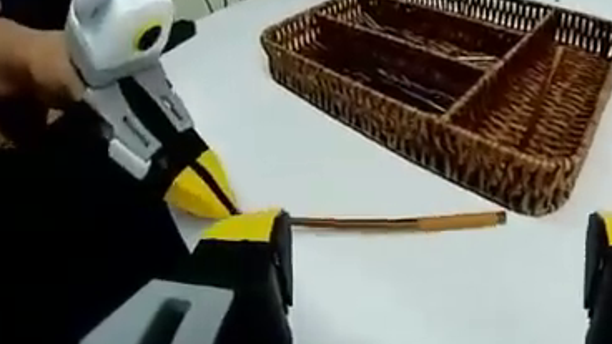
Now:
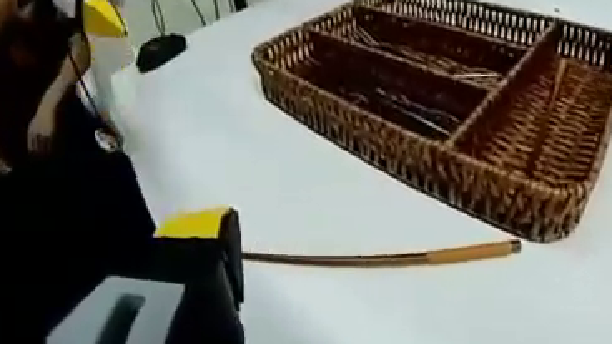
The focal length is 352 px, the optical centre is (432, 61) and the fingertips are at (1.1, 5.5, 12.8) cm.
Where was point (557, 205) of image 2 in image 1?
[545, 176]
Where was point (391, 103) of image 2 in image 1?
[392, 83]
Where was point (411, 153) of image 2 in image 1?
[410, 128]
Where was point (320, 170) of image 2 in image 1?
[322, 143]
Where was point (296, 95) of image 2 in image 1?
[302, 74]
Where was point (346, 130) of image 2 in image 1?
[349, 107]
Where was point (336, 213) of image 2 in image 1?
[336, 183]
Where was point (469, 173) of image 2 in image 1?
[464, 146]
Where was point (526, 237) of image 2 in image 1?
[516, 210]
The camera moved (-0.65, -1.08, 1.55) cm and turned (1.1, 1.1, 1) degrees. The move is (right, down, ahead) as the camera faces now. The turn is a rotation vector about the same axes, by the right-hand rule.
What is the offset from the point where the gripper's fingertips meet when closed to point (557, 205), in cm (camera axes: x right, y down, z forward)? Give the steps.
Same point in image 1: (545, 176)
Lens distortion: too large to triangulate
Depth by eye ≈ 18.7 cm
Right of the camera ≈ 7.4 cm
Down from the camera ≈ 8.6 cm
Offset = (right, down, depth) − fingertips = (7.4, 8.6, 18.7) − (1.1, 5.5, 12.8) = (6.3, 3.1, 5.9) cm
Would closing now pinch that exact spot? no
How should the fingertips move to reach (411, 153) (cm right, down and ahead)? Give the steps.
Same point in image 1: (410, 128)
Lens distortion: too large to triangulate
Depth by eye ≈ 24.3 cm
Right of the camera ≈ -1.5 cm
Down from the camera ≈ 6.6 cm
Offset = (right, down, depth) − fingertips = (-1.5, 6.6, 24.3) − (1.1, 5.5, 12.8) = (-2.6, 1.1, 11.5) cm
Would closing now pinch that exact spot? no
